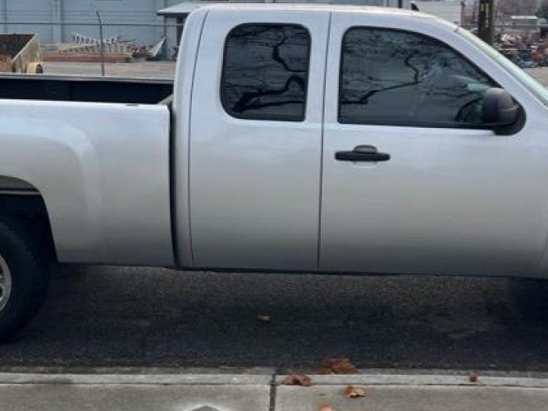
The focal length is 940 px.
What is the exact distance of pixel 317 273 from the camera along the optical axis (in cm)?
548

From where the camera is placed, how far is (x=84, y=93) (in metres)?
7.10

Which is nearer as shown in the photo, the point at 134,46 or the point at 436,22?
the point at 436,22

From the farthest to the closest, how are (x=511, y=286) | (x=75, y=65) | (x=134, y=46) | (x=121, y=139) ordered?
(x=134, y=46)
(x=75, y=65)
(x=511, y=286)
(x=121, y=139)

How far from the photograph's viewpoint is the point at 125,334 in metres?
5.83

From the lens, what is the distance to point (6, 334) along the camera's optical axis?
549 cm

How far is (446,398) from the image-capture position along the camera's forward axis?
466 cm

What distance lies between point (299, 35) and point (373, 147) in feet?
2.50

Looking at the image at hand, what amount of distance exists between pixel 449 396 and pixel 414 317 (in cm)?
144

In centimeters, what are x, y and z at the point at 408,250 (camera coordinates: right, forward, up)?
(75, 522, -25)

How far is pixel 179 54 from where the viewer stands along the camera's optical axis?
531 cm

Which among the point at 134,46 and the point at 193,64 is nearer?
the point at 193,64

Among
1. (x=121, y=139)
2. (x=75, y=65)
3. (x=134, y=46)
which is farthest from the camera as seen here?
(x=134, y=46)

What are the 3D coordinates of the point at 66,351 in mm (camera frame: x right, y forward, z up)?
(-1211, 5553, -853)

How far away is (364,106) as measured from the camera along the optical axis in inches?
203

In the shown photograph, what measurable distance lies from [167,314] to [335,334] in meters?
1.15

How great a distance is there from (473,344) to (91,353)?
2257 millimetres

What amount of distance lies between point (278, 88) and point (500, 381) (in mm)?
1965

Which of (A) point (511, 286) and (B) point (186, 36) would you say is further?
(A) point (511, 286)

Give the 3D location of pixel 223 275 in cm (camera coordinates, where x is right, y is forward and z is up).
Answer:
(-37, 701, -52)

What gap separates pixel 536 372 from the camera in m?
5.19

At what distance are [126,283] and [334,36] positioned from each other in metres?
2.65

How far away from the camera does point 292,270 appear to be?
5.39 meters
